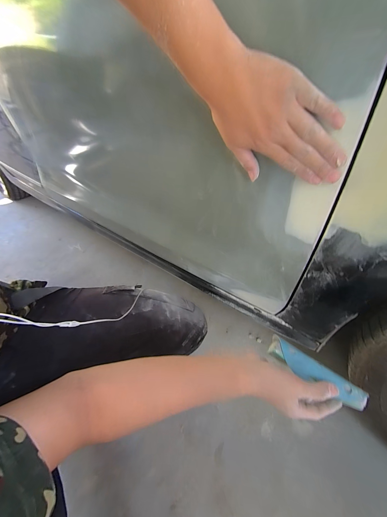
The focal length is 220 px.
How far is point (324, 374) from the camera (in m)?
0.329
